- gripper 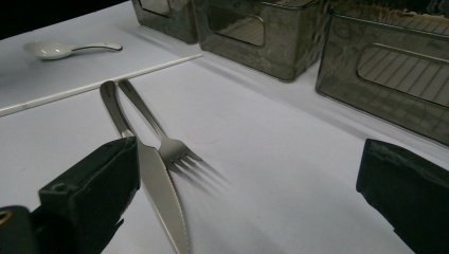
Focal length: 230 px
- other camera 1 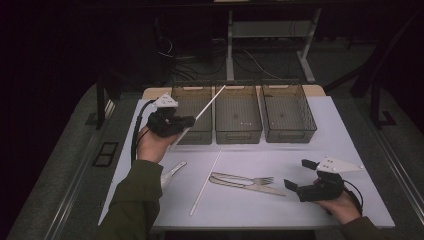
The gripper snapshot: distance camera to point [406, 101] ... 178 millimetres
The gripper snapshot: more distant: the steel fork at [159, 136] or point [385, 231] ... the steel fork at [159, 136]
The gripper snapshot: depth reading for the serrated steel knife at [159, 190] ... 168 millimetres
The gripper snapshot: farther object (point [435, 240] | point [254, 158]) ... point [254, 158]
